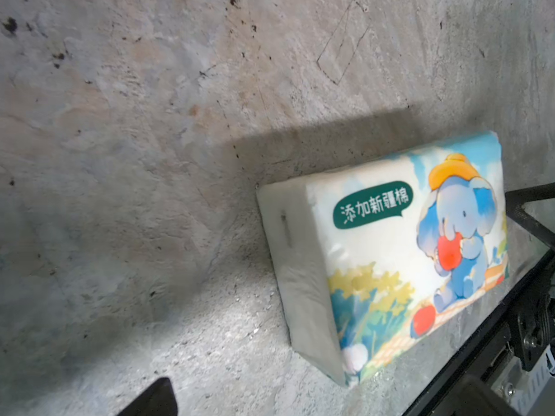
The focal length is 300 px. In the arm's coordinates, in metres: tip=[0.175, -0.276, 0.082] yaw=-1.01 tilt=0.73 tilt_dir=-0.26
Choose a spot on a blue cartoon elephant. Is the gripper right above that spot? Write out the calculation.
Blue cartoon elephant: at (459, 211)
Spot straight below the gripper: (237, 318)
Offset right in the picture ≈ 0.108 m
Offset up in the picture ≈ 0.051 m
Picture right, in the arm's axes = (cos(yaw), sin(yaw)) = (cos(-1.01), sin(-1.01)) = (0.532, -0.847)
Picture up, in the arm's axes = (-sin(yaw), cos(yaw)) = (0.847, 0.532)
Move = offset right · picture right + offset up · picture up = 0.108 · (0.532, -0.847) + 0.051 · (0.847, 0.532) = (0.101, -0.064) m
Target = tip + move = (0.175, -0.276) + (0.101, -0.064) = (0.276, -0.340) m
Distance to move = √(0.101² + (-0.064)²) = 0.120 m
Lined up (within 0.02 m)? 0.120 ≥ 0.02, so no
